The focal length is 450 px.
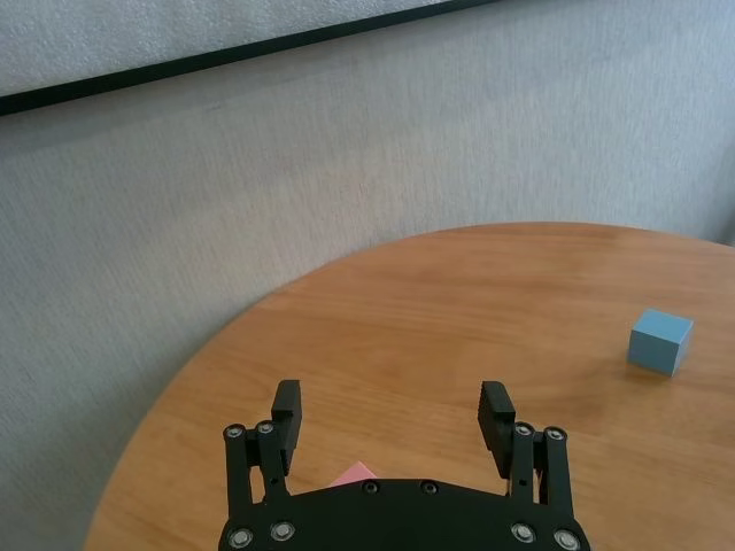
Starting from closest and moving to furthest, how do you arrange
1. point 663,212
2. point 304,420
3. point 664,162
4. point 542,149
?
1. point 304,420
2. point 542,149
3. point 664,162
4. point 663,212

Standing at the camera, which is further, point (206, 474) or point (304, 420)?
point (304, 420)

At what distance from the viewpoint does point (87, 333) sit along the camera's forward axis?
0.42 meters

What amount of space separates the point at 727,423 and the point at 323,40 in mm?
442

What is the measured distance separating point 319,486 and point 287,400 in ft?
0.51

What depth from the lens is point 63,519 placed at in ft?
1.52

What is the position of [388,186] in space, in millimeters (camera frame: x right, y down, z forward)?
(34, -119, 570)

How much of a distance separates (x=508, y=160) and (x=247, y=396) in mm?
527

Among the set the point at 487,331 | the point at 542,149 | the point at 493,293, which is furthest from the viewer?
the point at 542,149

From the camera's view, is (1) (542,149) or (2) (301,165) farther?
(1) (542,149)

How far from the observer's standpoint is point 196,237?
45.0 centimetres

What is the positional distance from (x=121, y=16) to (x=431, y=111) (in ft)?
1.17

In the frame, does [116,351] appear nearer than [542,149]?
Yes

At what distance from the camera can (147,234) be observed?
0.42 meters

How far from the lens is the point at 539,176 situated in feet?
2.44

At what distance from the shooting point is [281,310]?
48.1 centimetres

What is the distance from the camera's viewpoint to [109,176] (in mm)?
388

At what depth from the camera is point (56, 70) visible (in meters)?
0.32

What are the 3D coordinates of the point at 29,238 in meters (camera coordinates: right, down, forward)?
(-0.275, -0.035, 0.369)

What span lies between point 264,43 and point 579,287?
364mm

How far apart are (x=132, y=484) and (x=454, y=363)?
0.26 metres

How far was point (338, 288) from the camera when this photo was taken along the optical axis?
498mm

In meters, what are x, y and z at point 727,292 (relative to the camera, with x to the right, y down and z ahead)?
(0.309, 0.010, 0.378)
